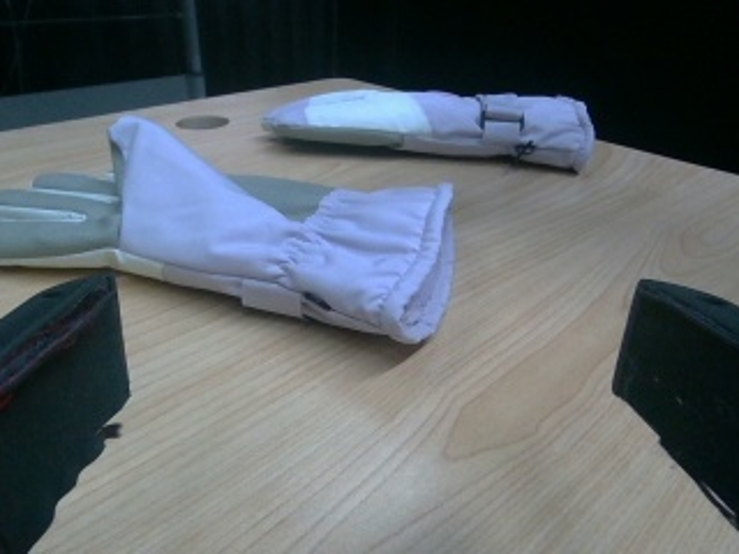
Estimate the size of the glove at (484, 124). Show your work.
Physical size: about 22.7 cm
Opposite edges: (293, 103), (594, 136)
Apparent size = sqrt((594 - 293)^2 + (136 - 103)^2) = 303 px
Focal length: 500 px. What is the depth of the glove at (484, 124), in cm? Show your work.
Distance from the camera = focal length * physical size / apparent size = 500 * 22.7 / 303 = 37.5 cm
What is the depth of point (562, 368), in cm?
19.3
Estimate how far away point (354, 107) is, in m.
0.385
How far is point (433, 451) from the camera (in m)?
0.160
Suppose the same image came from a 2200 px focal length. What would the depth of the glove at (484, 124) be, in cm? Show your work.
Distance from the camera = focal length * physical size / apparent size = 2200 * 22.7 / 303 = 164.8 cm
